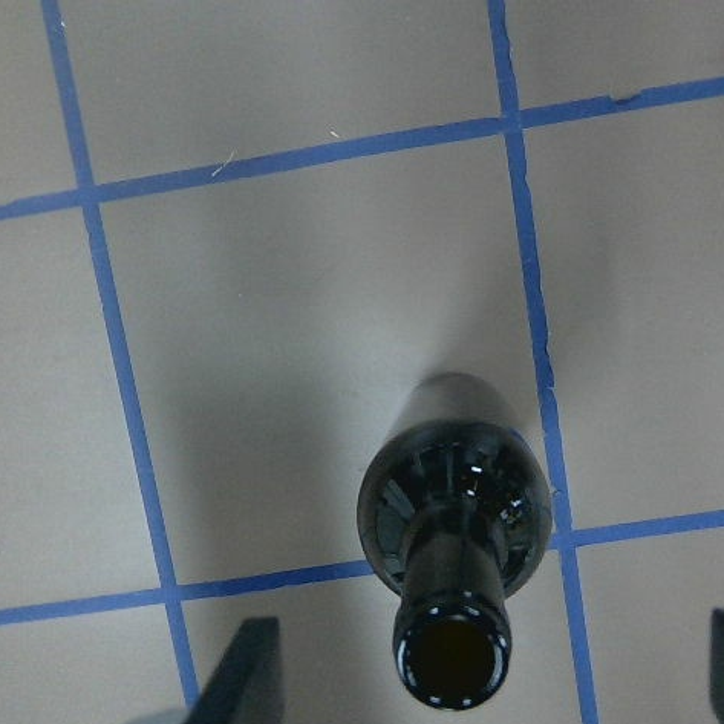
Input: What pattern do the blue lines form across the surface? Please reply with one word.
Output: Grid
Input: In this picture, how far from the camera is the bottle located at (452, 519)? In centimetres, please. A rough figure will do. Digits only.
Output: 22
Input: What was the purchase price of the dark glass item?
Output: The photo cannot show this.
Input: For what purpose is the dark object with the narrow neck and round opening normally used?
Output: It is normally used to hold and pour liquids, such as wine.
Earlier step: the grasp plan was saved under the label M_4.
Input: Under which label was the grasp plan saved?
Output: The label M_4.
